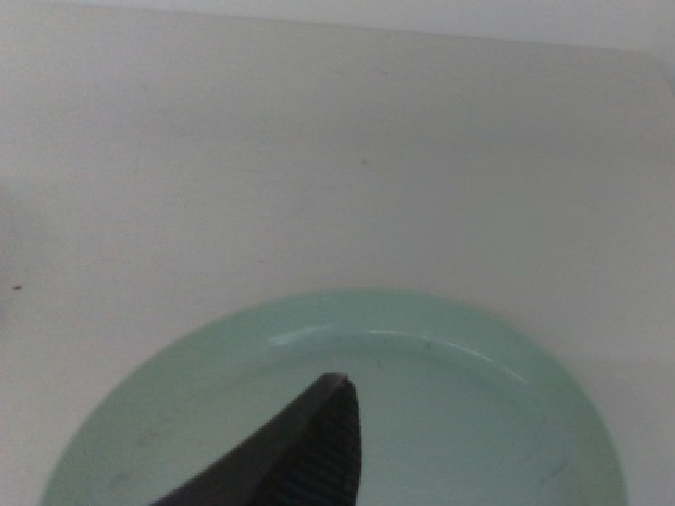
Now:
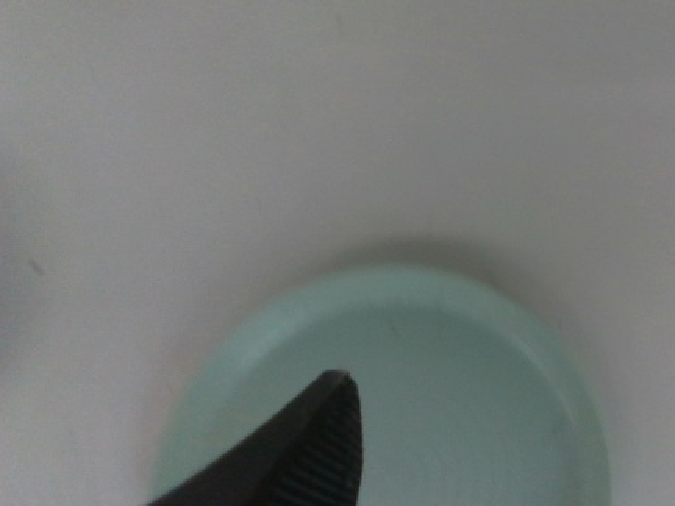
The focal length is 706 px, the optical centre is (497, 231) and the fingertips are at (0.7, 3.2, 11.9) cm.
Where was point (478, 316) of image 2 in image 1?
[472, 347]
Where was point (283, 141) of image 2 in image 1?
[296, 221]
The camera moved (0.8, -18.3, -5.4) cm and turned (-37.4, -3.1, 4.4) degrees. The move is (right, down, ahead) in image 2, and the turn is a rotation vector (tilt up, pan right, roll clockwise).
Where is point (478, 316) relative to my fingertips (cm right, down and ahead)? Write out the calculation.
Match in image 1: (472, 347)
Lens distortion: small
With the camera's turn undone = (472, 347) rotated by (37.4, 3.1, -4.4) degrees = (501, -145)
Shift in y = -145 - 316 = -461 px
Pixels from centre = -145 - 231 = -376 px
Depth = (focal length * move down - pixels from centre * move ahead) / shift = (706 * (-18.3) - (-376) * (-5.4)) / (-461) = (-12919.8 - 2030.4) / (-461) = -14950.2 / (-461) = 32.4 cm
Right of the camera = (x - centre x) * depth / focal length = (478 - 497) * 32.4 / 706 = -0.9 cm
Down from the camera = (y - centre y) * depth / focal length = (316 - 231) * 32.4 / 706 = 3.9 cm
Offset = (right, down, depth) - fingertips = (-0.9, 3.9, 32.4) - (0.7, 3.2, 11.9) = (-1.6, 0.7, 20.5) cm
Between the fingers? no
